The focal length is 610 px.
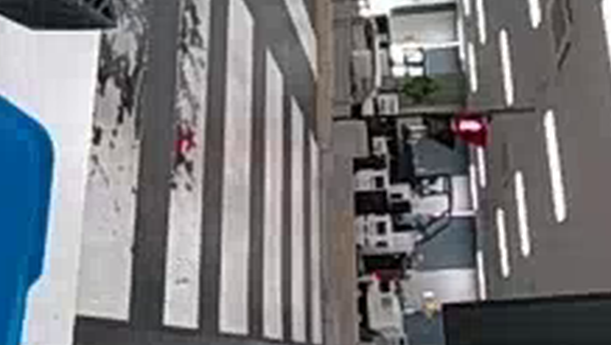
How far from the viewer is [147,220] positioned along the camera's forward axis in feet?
8.447

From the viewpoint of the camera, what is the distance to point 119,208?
2.346 meters

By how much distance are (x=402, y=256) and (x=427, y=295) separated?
641 millimetres

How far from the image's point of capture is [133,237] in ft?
8.041

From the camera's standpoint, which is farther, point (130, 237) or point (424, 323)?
point (424, 323)

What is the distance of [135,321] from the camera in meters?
2.422

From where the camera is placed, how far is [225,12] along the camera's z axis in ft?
12.723

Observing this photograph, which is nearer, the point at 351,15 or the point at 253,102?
the point at 253,102

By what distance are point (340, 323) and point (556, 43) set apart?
12.985 ft

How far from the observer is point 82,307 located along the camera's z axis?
2056mm

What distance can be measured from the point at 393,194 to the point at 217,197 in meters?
5.306

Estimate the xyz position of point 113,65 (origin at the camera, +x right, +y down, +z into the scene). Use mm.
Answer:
(-732, -407, 2373)

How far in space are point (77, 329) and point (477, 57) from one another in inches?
263.25

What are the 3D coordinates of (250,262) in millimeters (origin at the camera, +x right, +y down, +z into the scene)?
(-357, 597, 4042)

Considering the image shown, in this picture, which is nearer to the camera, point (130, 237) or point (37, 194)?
point (37, 194)

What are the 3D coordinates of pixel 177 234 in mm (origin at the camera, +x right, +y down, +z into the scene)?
(-599, 294, 2901)

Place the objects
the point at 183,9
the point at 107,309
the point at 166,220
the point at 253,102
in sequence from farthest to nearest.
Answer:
1. the point at 253,102
2. the point at 183,9
3. the point at 166,220
4. the point at 107,309

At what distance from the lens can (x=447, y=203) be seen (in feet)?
27.373

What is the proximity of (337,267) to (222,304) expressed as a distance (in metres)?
4.170

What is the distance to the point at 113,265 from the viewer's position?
2.285m

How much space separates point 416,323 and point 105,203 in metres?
6.621

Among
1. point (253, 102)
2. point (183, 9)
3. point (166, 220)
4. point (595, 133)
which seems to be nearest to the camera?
point (166, 220)

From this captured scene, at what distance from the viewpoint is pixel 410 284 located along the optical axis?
326.93 inches
